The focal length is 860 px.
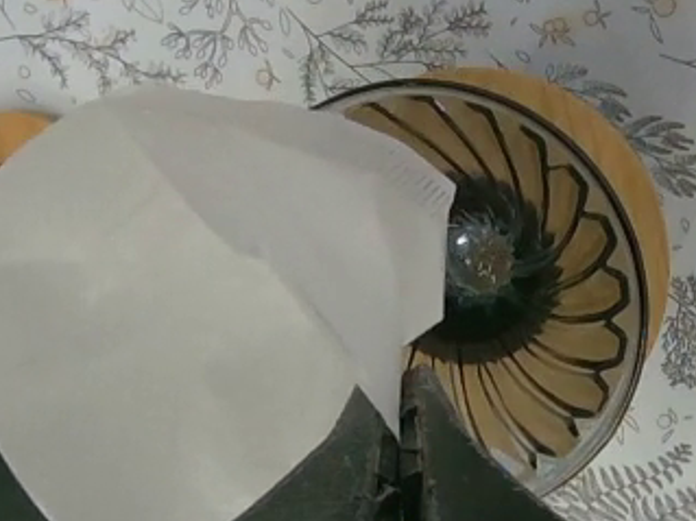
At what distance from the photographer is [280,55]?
1.258 ft

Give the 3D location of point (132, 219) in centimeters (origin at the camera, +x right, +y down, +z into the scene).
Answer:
(-3.3, -0.6, 13.4)

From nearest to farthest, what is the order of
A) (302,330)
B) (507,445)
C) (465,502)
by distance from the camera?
(465,502)
(302,330)
(507,445)

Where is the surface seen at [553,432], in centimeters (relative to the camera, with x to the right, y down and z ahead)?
(5.0, 4.2, 20.5)

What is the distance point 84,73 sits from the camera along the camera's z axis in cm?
42.0

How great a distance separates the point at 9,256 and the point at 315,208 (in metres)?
0.05

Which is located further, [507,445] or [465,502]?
[507,445]

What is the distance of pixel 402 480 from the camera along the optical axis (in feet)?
0.31

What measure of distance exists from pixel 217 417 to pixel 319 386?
0.067 ft

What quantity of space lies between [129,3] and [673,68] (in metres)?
0.24

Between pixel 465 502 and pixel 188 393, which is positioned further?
pixel 188 393

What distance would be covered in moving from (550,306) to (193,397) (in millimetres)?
92

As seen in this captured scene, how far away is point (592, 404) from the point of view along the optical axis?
0.656 ft

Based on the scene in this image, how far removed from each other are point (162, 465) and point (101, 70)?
0.30 metres

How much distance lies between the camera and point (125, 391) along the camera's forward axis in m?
0.15

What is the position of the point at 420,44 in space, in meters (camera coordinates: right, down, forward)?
(0.031, -0.091, 0.360)

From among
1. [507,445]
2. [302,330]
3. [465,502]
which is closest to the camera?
[465,502]

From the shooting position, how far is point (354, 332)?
0.14 meters

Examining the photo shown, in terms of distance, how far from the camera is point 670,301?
34.1 centimetres

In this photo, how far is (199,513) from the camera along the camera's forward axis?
158 millimetres

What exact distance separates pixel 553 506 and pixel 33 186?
0.985ft

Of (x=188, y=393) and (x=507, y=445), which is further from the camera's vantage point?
(x=507, y=445)

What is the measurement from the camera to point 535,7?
341 millimetres
